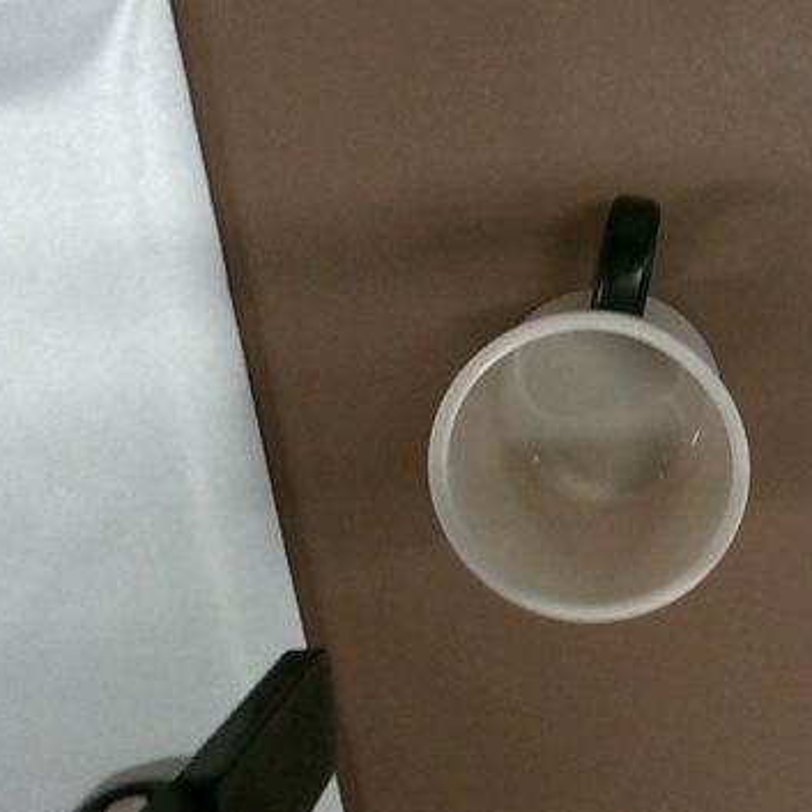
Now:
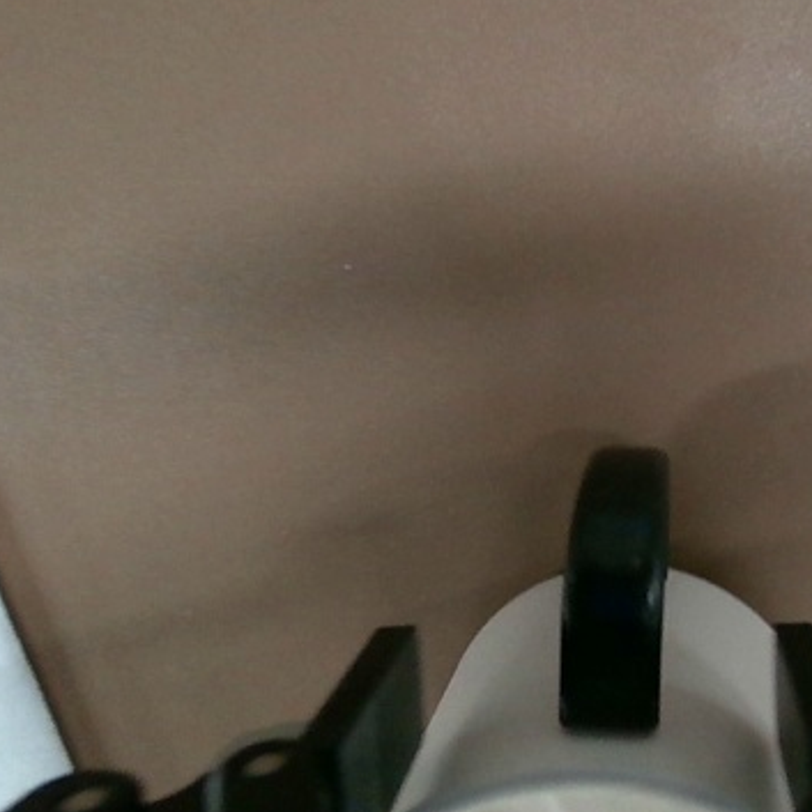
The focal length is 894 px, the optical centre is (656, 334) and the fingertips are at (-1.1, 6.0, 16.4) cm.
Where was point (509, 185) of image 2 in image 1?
[595, 49]
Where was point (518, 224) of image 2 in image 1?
[596, 73]
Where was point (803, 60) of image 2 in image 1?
[787, 10]
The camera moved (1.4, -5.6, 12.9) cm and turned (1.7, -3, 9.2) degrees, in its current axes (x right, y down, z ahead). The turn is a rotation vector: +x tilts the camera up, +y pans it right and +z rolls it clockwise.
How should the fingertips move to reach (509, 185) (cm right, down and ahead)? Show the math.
In image 1: (595, 49)
Lens distortion: small
Corrected for the turn = (595, 49) rotated by (-1.7, 3, -9.2) degrees = (600, 88)
Parallax in y = 88 - 185 = -97 px
Pixels from centre = 88 - 334 = -246 px
Depth = (focal length * move down - pixels from centre * move ahead) / parallax = (894 * (-5.6) - (-246) * 12.9) / (-97) = (-5006.4 - (-3173.4)) / (-97) = -1833 / (-97) = 18.9 cm
Right of the camera = (x - centre x) * depth / focal length = (509 - 656) * 18.9 / 894 = -3.1 cm
Down from the camera = (y - centre y) * depth / focal length = (185 - 334) * 18.9 / 894 = -3.1 cm
From the fingertips = (right, down, depth) - fingertips = (-3.1, -3.1, 18.9) - (-1.1, 6.0, 16.4) = (-2.0, -9.1, 2.5) cm
Is that point where the fingertips would close? no
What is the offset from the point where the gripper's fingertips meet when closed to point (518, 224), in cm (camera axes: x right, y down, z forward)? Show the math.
In image 1: (596, 73)
Lens distortion: small
Corrected for the turn = (596, 73) rotated by (-1.7, 3, -9.2) degrees = (605, 111)
Parallax in y = 111 - 224 = -113 px
Pixels from centre = 111 - 334 = -223 px
Depth = (focal length * move down - pixels from centre * move ahead) / parallax = (894 * (-5.6) - (-223) * 12.9) / (-113) = (-5006.4 - (-2876.7)) / (-113) = -2129.7 / (-113) = 18.8 cm
Right of the camera = (x - centre x) * depth / focal length = (518 - 656) * 18.8 / 894 = -2.9 cm
Down from the camera = (y - centre y) * depth / focal length = (224 - 334) * 18.8 / 894 = -2.3 cm
From the fingertips = (right, down, depth) - fingertips = (-2.9, -2.3, 18.8) - (-1.1, 6.0, 16.4) = (-1.8, -8.3, 2.4) cm
Is that point where the fingertips would close? no
